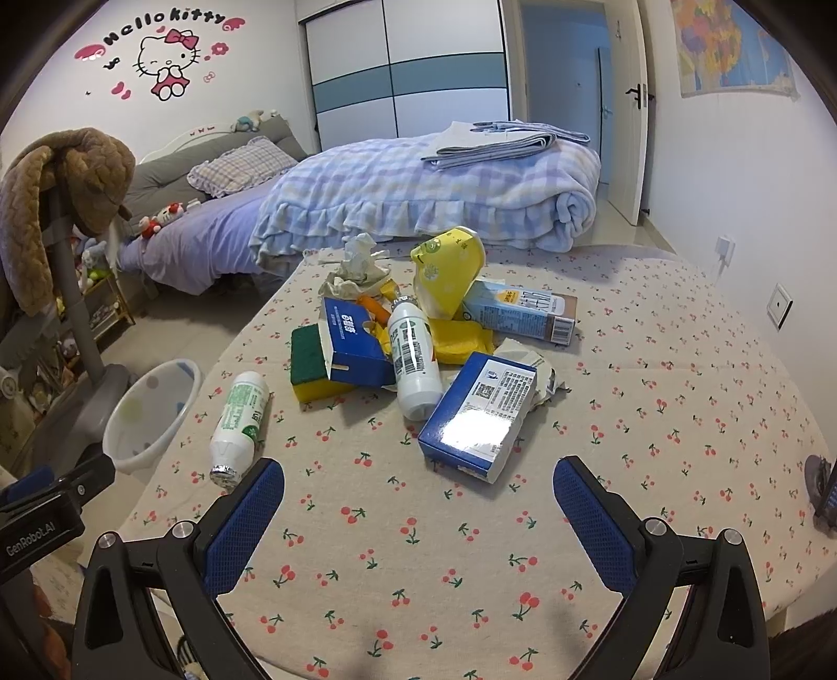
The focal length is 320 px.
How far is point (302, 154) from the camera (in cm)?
189.7
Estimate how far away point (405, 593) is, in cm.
15.9
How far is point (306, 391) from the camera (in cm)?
27.4
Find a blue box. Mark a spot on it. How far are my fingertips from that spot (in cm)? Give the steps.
Where the fingertips would meet: pixel (424, 456), depth: about 12.9 cm
Blue box: pixel (472, 430), depth: about 21.4 cm
Ahead = object depth - fingertip depth = 21.4 - 12.9 = 8.5 cm
Right of the fingertips: about 3.3 cm
Down from the fingertips: about 0.6 cm
Straight-line distance = sqrt(ahead^2 + right^2 + down^2) = sqrt(8.5^2 + 3.3^2 + 0.6^2) = 9.1 cm
